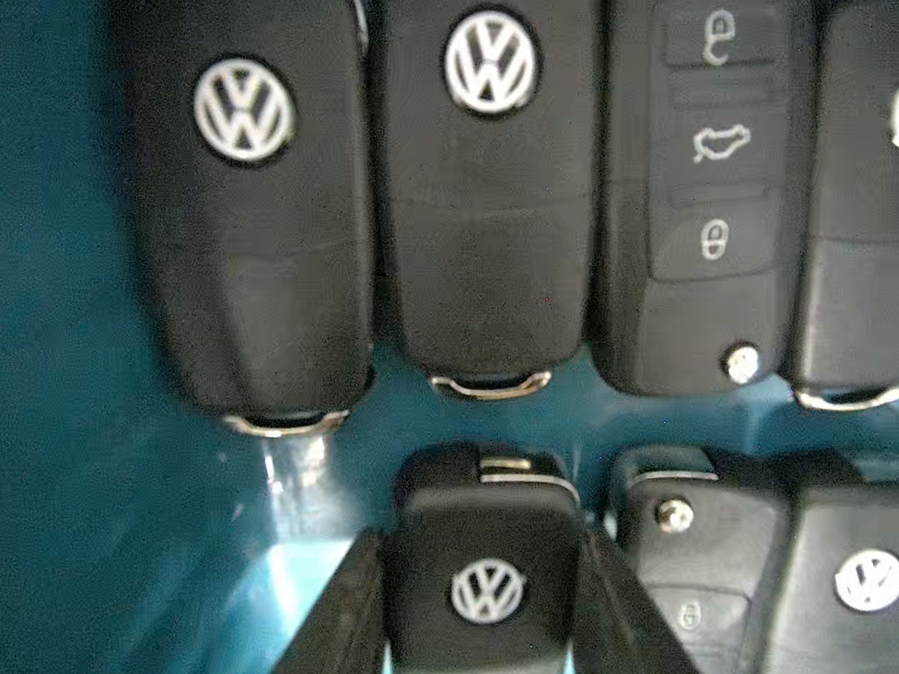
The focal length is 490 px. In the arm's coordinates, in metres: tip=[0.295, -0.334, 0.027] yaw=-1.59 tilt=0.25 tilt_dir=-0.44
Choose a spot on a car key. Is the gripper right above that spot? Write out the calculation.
Car key: at (488, 651)
Where the gripper would land: (471, 555)
Error right in the image: about 0.001 m
Error up in the image: about -0.009 m
Image right, in the arm's axes = (cos(yaw), sin(yaw)) = (cos(-1.59), sin(-1.59)) = (-0.019, -1.000)
Image up, in the arm's axes = (-sin(yaw), cos(yaw)) = (1.000, -0.019)
Move = error right * image right + error up * image up = 0.001 * (-0.019, -1.000) + (-0.009) * (1.000, -0.019) = (-0.009, -0.001) m
Goal = tip + move = (0.295, -0.334) + (-0.009, -0.001) = (0.286, -0.335) m
Distance to move = sqrt((-0.009)^2 + (-0.001)^2) = 0.009 m
Lined up (within 0.02 m)? 0.009 < 0.02, so yes
